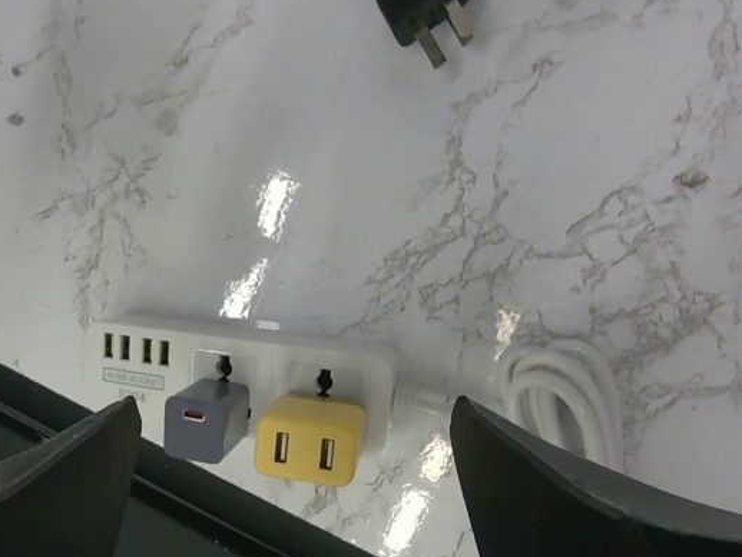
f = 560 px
- In a y-up frame laid over the photo, is the y component of the offset vector from the black plug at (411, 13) toward the yellow adapter positive or negative?
- Negative
- If the arm jogs its gripper a bit to the left in the camera image, does that move it away from or toward the black plug?
- Away from
